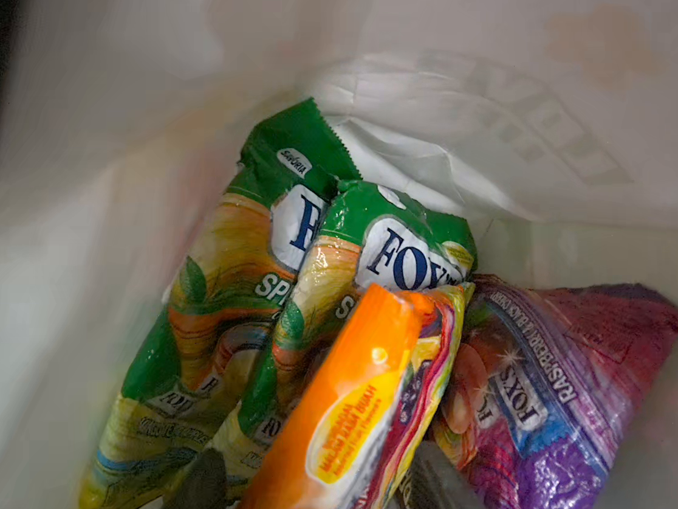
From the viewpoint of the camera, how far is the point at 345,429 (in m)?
0.090

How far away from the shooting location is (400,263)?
16.9cm

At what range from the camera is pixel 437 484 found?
8.2cm

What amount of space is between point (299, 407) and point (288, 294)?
0.081 m

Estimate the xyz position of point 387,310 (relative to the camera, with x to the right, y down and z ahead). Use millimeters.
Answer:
(12, 13, 102)

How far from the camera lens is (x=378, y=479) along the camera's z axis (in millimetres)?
98

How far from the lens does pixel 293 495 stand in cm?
8.5

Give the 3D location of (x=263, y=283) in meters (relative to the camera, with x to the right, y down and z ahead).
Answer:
(-0.033, 0.011, 0.175)

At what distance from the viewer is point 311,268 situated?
0.158 m

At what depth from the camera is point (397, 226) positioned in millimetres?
169

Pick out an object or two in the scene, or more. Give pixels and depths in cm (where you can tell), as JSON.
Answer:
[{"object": "orange snack packet", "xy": [369, 350], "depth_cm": 9.6}, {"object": "paper bag", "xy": [621, 84]}]

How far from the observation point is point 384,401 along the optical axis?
3.68 inches
